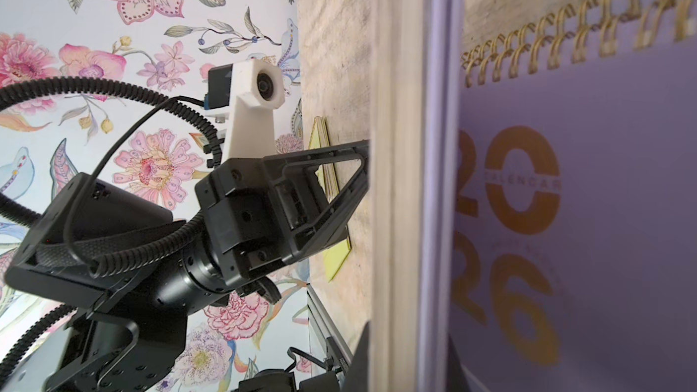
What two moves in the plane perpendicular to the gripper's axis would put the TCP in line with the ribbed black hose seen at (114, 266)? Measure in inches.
left 6.2 inches and down 1.9 inches
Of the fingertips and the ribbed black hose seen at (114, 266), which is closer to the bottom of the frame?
the fingertips
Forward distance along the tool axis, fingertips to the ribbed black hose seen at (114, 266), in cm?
~7.7 centimetres
